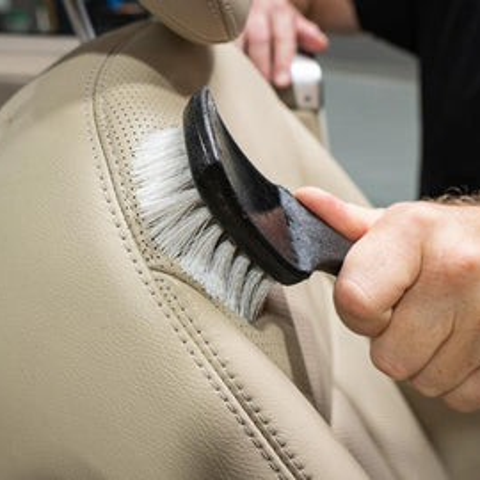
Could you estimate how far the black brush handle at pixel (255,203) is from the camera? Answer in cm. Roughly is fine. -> 40
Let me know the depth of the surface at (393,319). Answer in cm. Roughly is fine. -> 44
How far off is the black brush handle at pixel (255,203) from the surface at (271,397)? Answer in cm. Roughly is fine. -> 9
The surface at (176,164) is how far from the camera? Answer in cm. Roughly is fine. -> 41
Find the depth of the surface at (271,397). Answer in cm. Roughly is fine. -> 39
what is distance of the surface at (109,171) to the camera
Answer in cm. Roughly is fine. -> 41
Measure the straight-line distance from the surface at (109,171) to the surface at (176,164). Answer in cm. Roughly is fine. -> 3
